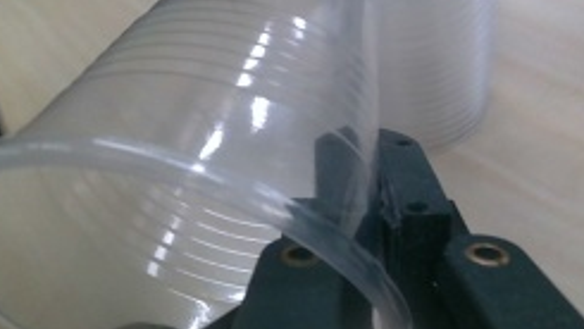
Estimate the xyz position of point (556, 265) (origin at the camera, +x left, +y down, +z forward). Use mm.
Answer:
(-98, 38, 189)

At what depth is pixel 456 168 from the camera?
0.747 feet

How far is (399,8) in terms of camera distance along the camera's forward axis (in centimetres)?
18.1

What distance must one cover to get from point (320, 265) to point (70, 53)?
1.164ft

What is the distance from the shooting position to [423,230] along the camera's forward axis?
7.9cm

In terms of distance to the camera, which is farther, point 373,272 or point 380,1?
point 380,1

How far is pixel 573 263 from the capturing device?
0.188m

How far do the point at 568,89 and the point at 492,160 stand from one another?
0.056 metres

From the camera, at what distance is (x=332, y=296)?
0.064 metres

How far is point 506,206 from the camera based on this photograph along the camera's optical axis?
21.0 cm

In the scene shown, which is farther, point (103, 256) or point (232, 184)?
point (103, 256)

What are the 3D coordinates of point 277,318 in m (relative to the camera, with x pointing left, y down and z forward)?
(0.002, 0.017, 0.060)

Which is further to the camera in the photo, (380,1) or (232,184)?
(380,1)

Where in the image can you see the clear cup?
[206, 151]

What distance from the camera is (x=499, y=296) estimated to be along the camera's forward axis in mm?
62

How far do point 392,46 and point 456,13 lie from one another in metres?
0.026

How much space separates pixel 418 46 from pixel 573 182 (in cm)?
8.7

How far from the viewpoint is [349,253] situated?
0.073 m
